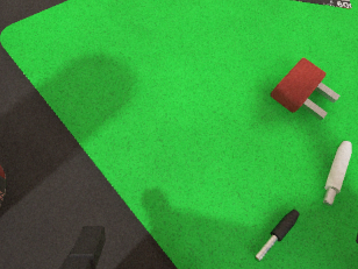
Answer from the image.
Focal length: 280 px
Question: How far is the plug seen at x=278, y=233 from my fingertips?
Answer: 0.062 m

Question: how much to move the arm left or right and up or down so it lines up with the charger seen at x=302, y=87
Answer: right 0.070 m / up 0.040 m

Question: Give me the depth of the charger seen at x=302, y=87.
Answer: 0.204 m

